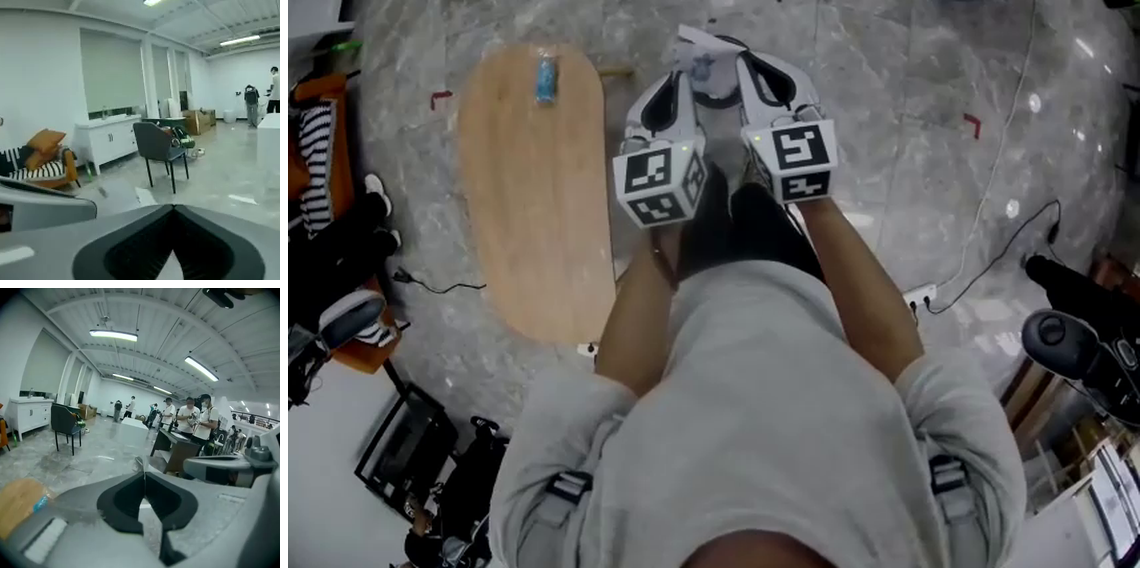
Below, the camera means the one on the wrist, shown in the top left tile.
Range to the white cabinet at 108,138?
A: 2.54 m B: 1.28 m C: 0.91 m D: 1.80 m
A
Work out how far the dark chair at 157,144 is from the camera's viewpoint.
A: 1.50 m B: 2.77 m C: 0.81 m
A
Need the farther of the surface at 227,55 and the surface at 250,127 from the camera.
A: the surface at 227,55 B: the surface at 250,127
A
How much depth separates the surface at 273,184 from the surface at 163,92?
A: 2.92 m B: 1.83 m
A
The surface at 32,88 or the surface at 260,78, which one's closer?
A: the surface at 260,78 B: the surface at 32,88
B
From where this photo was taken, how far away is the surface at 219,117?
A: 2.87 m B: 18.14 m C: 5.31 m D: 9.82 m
C
